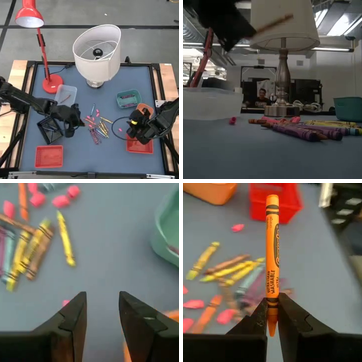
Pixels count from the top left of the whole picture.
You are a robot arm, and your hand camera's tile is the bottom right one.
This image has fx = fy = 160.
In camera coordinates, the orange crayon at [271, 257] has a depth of 9.6 cm.
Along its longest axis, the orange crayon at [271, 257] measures 8.4 cm.
